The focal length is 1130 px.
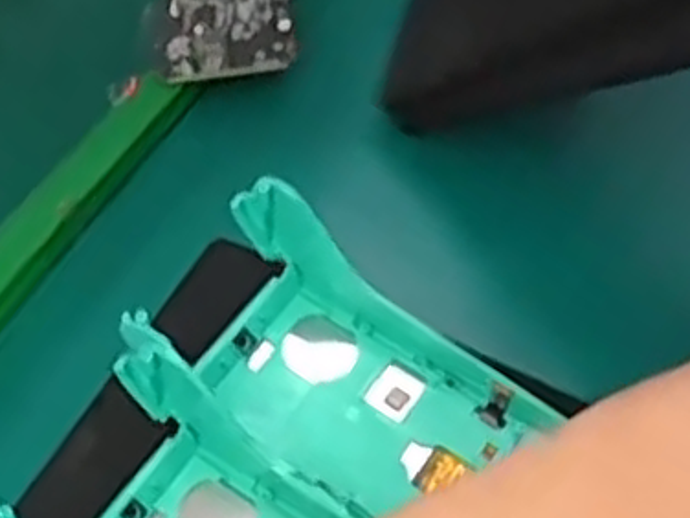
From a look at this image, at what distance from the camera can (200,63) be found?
1.649ft

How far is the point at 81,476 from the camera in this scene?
397 mm

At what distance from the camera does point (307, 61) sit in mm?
504

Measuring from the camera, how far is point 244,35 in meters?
0.508

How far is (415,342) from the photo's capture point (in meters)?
0.421

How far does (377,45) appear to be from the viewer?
0.505 metres

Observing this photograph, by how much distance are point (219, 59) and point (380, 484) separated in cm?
21.2

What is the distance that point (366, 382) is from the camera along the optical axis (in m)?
0.422

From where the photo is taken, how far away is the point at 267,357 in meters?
0.426

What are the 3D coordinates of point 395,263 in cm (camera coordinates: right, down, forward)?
(2.3, 0.2, 51.8)

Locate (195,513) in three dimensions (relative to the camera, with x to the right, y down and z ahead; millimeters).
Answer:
(-52, 89, 390)

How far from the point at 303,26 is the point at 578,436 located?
289mm

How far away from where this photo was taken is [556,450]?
0.892 feet

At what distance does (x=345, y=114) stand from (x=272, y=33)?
0.163 ft

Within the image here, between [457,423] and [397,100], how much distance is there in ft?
0.498

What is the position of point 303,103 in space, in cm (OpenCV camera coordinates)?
(-1.9, -6.9, 50.4)
